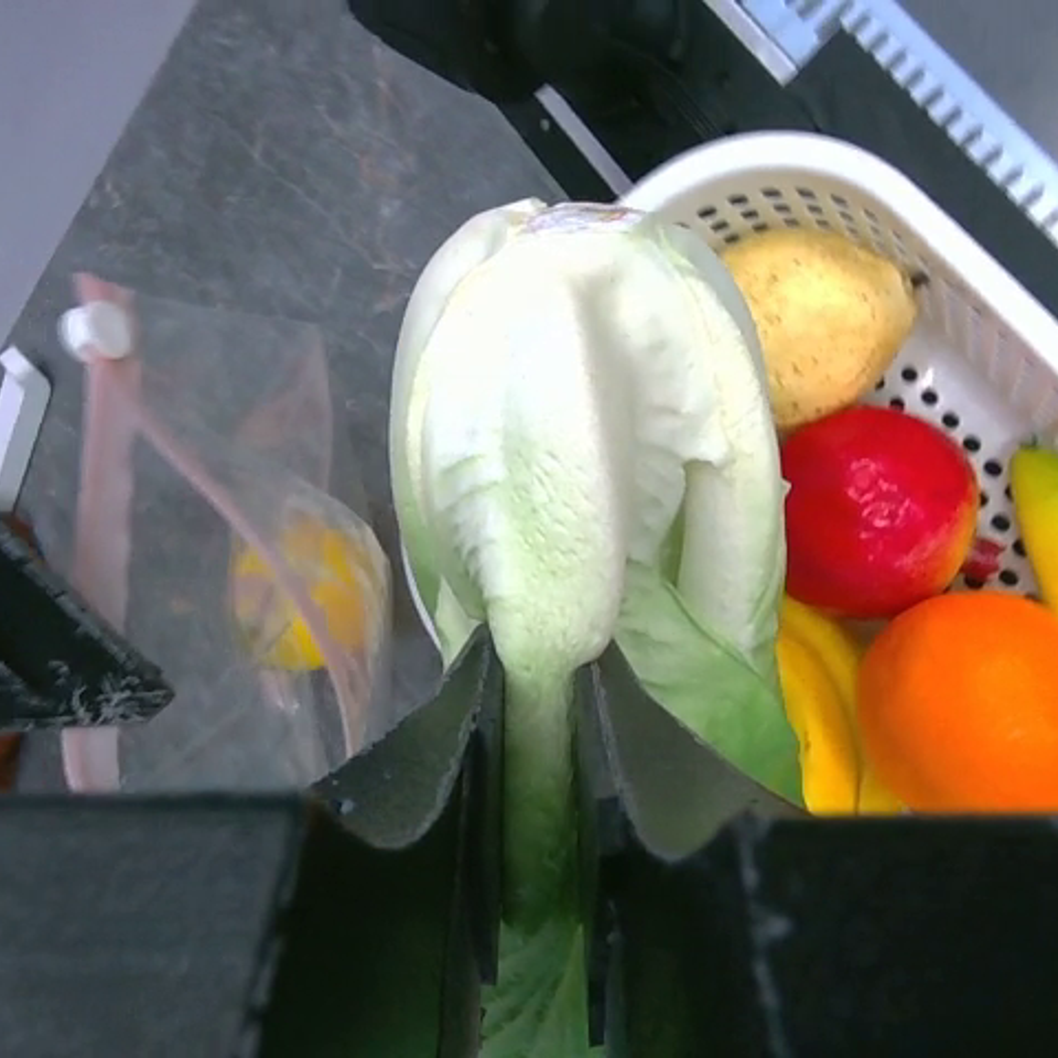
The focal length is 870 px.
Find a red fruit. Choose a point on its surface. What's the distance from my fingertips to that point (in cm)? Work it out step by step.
Where the fingertips would meet: at (543, 640), depth ~ 14.9 cm
Red fruit: at (876, 508), depth ~ 28.2 cm
Forward = object depth - fingertip depth = 28.2 - 14.9 = 13.3 cm
Right of the fingertips ~ 10.7 cm
Down from the fingertips ~ -2.6 cm
Distance = sqrt(forward**2 + right**2 + down**2) = sqrt(13.3**2 + 10.7**2 + (-2.6)**2) = 17.3 cm
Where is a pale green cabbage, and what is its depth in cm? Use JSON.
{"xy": [574, 422], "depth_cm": 12.3}
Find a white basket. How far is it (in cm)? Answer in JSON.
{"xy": [871, 168], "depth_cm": 26.0}
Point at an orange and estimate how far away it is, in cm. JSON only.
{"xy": [988, 704], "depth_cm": 24.8}
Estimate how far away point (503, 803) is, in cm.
11.7
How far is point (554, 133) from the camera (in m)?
0.414
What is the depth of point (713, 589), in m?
0.168
